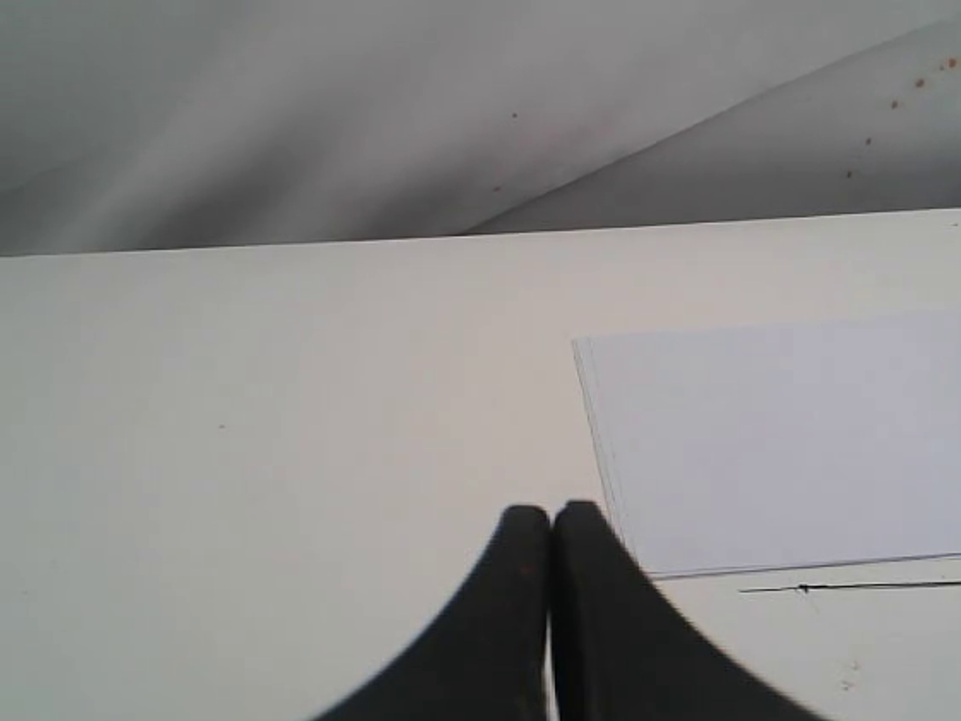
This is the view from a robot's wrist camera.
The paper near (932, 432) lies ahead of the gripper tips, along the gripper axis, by thirty-one centimetres.
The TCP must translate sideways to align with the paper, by twenty centimetres to the right.
